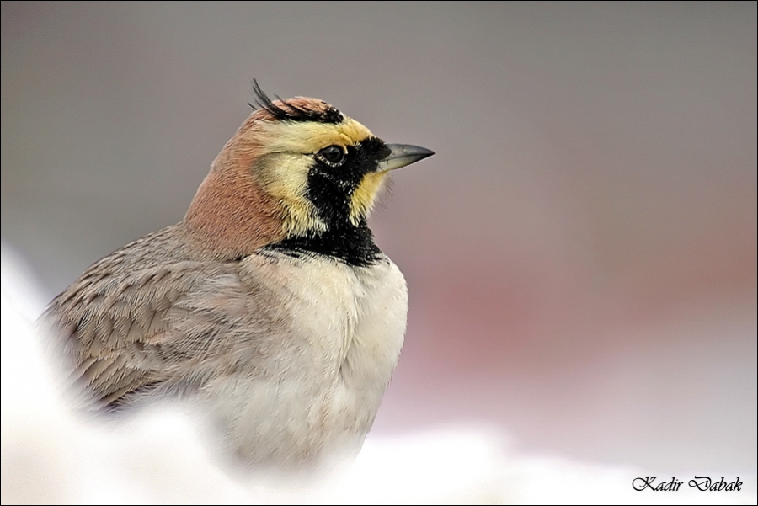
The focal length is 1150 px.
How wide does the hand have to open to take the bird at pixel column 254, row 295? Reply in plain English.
It's about 5.9 cm across.
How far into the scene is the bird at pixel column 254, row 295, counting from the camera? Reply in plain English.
It's roughly 24.7 cm from the lens.
